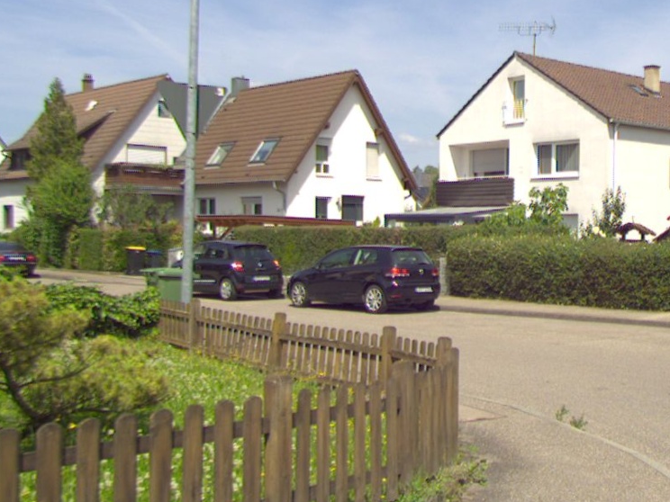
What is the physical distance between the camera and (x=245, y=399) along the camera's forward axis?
733 cm

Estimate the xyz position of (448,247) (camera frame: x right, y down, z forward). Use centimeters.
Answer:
(293, -9, 2262)

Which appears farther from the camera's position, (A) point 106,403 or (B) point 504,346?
(B) point 504,346

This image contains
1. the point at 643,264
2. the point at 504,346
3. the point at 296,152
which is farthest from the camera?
the point at 296,152

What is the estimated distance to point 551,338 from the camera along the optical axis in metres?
14.3

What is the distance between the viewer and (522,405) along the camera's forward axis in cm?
785

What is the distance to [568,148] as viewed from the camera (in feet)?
106

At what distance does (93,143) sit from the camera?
47.8 meters

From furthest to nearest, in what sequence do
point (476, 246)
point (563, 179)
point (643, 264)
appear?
point (563, 179)
point (476, 246)
point (643, 264)

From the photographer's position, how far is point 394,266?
19713 millimetres

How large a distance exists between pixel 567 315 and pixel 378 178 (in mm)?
26499

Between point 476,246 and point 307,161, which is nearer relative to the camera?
point 476,246

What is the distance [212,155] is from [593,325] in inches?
1285

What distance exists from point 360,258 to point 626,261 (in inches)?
240

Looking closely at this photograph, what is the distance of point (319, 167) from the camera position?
139ft

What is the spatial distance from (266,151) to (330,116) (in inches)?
182

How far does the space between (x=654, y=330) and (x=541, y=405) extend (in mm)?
7777

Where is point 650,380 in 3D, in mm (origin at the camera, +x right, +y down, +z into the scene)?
(3637, 1439, 9870)

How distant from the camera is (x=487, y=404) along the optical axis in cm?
785

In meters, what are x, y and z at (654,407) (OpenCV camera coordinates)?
(3.06, 1.45, 8.20)

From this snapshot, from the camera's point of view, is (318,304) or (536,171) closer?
(318,304)

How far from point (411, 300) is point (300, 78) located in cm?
2763

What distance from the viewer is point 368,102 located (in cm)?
4301
